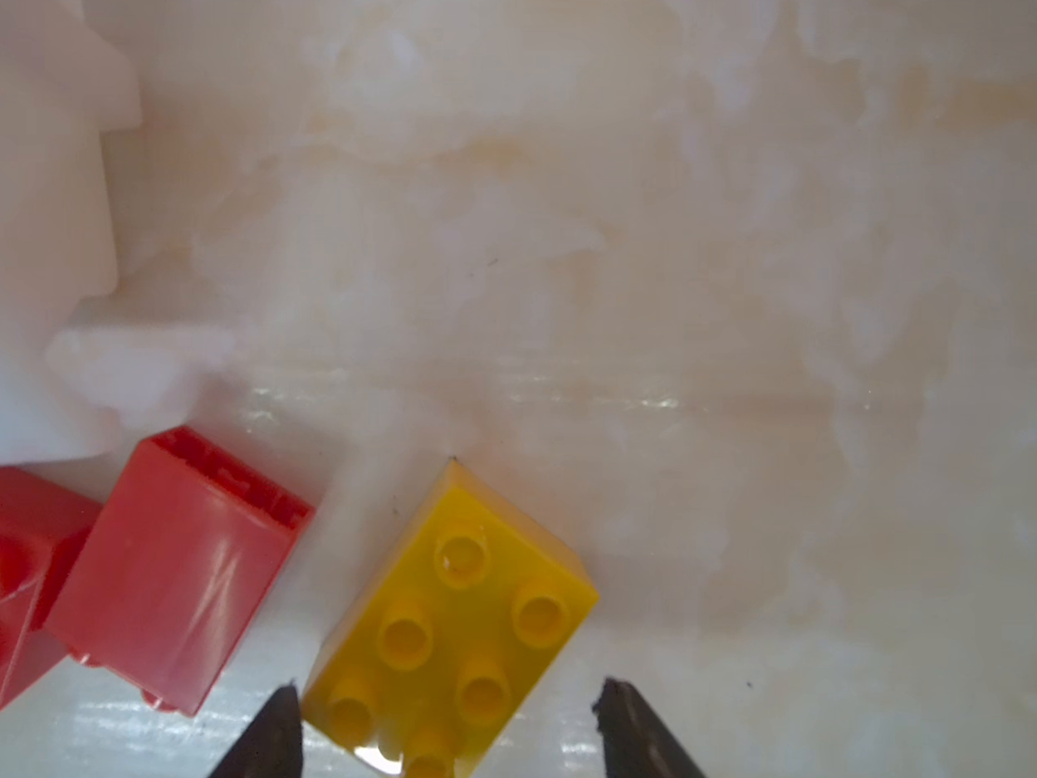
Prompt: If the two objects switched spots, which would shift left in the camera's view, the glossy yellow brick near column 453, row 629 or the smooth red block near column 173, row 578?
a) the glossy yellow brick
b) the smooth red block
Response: a)

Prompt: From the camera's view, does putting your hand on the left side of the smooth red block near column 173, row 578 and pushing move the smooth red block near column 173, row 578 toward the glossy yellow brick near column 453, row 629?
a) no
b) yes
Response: b)

